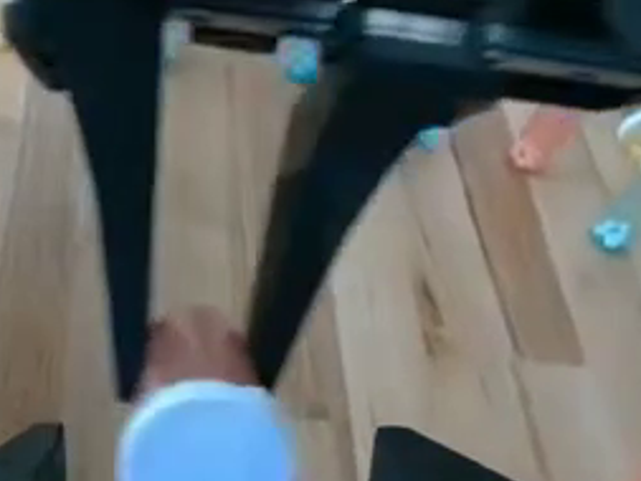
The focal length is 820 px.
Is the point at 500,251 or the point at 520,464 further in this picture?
the point at 500,251

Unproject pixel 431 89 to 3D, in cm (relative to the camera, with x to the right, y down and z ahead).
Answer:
(2.2, -3.0, 17.8)

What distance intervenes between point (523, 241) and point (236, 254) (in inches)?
6.58

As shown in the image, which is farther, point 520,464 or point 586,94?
point 520,464

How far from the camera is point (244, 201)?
17.26 inches

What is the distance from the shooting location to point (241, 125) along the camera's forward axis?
47.4 cm

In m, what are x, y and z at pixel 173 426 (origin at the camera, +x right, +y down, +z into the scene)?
(-0.022, 0.028, 0.118)

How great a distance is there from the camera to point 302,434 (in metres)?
0.364

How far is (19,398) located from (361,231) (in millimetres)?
205

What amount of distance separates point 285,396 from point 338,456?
0.118ft

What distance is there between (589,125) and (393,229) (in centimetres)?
18.3

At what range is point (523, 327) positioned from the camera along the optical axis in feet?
1.462

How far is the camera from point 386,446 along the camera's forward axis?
104 millimetres

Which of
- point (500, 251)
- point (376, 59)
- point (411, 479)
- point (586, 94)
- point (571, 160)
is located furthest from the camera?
point (571, 160)

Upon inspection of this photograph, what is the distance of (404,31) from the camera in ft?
0.568

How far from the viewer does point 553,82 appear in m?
0.191

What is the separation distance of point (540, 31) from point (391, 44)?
0.102 feet

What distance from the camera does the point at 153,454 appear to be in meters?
0.119

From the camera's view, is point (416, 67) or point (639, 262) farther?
point (639, 262)

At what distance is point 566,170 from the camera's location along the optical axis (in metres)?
0.537

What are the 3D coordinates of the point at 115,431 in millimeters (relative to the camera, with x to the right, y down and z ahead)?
(-86, 81, 334)

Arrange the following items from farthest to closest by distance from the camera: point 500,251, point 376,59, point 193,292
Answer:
point 500,251 → point 193,292 → point 376,59

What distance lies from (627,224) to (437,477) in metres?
0.436
